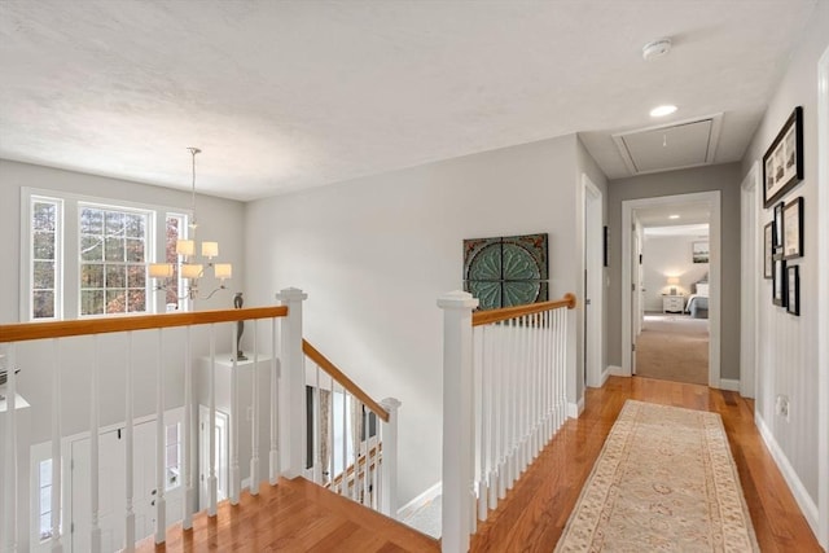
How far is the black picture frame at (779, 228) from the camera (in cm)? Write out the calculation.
Edges: (778, 202), (777, 254)
True size ≈ 31.8 cm
Size in the image = √((778 − 777)² + (254 − 202)²) = 52 px
Focal length ≈ 390 px
Depth = focal length × true size / size in the image = 390 × 31.8 / 52 = 238.5 cm
